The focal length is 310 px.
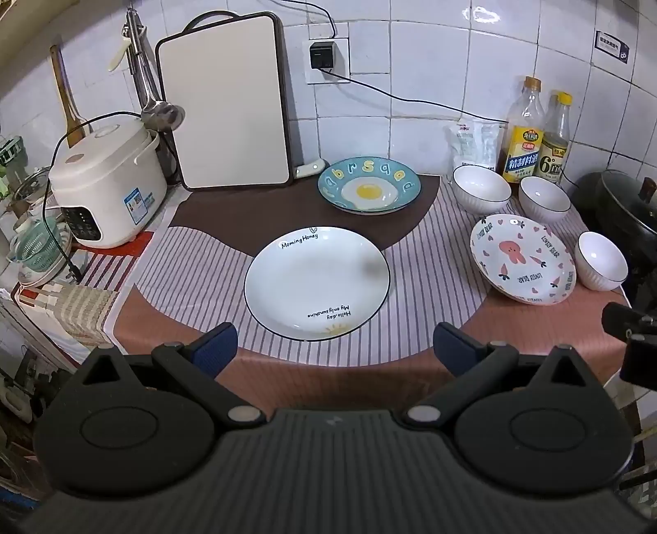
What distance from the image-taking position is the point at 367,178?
62.8 centimetres

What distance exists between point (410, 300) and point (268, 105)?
43.5 cm

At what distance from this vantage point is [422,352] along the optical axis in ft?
1.171

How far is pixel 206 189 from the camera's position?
2.148 feet

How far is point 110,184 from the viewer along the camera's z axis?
0.451 m

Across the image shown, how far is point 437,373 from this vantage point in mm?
347

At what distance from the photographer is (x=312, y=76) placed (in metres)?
0.520

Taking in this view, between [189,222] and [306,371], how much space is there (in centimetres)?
39.5

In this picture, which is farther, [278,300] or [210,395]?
[278,300]

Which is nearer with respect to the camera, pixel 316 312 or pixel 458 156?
pixel 316 312

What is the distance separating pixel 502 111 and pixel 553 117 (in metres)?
0.119

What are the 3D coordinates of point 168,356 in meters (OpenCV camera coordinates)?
(-0.050, 0.032, 0.081)

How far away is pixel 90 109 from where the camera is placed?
0.558 m

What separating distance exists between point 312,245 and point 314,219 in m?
0.084

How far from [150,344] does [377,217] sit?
0.438 metres

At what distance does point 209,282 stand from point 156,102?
1.302 feet

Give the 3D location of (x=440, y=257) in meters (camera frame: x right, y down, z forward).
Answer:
(0.174, 0.007, 0.467)

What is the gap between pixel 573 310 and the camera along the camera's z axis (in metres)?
0.362

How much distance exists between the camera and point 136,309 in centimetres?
42.8

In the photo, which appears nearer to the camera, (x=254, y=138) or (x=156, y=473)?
(x=156, y=473)

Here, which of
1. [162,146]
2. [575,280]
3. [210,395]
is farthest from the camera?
[162,146]

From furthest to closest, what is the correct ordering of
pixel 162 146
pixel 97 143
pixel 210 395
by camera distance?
pixel 162 146 → pixel 97 143 → pixel 210 395

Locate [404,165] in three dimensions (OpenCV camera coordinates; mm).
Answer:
(154, -182, 609)
